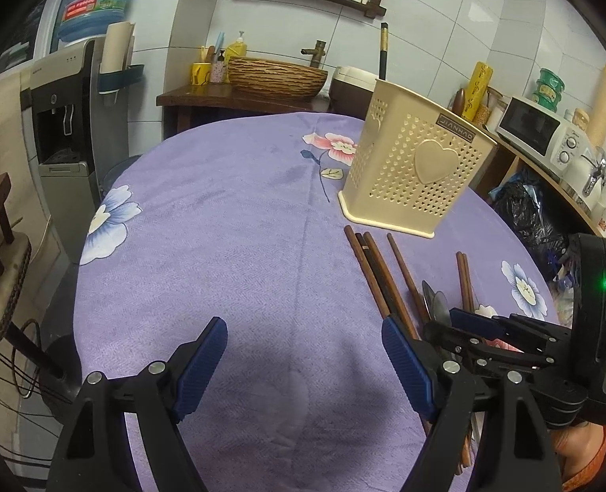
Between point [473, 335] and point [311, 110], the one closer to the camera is point [473, 335].
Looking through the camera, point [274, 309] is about 16.5 centimetres away.
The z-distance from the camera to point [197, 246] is 18.6 centimetres.
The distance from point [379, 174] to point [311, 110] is 60.0 centimetres.
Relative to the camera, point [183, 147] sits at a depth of 30.7 centimetres.
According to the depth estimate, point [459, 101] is 91.3 centimetres from the camera.
